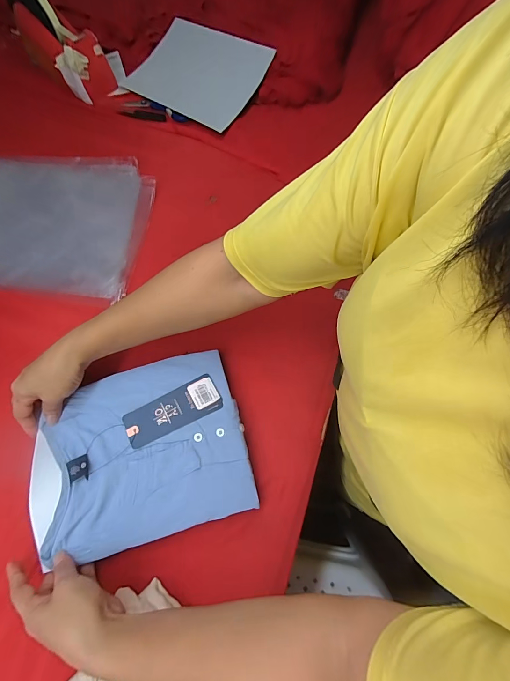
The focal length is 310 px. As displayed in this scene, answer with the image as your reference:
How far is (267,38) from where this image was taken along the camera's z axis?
612mm

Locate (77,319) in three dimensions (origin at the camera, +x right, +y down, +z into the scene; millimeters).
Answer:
(-270, -32, 474)

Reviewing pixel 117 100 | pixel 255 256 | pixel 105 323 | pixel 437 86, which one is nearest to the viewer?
pixel 437 86

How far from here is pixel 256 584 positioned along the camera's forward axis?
1.167 feet

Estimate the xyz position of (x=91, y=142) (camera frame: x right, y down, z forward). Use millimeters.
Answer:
(-319, -384, 607)

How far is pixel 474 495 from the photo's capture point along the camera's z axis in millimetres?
172

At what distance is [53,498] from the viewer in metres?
0.359

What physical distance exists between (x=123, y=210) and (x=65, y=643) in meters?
0.550

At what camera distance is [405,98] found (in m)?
0.183

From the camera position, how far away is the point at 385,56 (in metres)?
0.584

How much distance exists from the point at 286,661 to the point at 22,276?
580mm

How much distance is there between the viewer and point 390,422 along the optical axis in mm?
234

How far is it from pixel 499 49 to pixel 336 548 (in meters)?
0.733

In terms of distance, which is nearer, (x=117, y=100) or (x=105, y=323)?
(x=105, y=323)

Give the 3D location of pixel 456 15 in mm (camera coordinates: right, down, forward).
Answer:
(321, -517, 497)

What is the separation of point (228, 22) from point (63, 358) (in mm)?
749

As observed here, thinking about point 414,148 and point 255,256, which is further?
point 255,256

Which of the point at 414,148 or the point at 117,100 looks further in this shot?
the point at 117,100

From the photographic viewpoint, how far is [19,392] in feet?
1.188

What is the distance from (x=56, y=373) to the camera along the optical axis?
35.4 centimetres

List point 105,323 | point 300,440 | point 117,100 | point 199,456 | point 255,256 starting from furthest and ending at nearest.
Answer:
1. point 117,100
2. point 300,440
3. point 199,456
4. point 105,323
5. point 255,256

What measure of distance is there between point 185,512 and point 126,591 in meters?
0.109

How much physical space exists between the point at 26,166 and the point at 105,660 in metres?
0.697
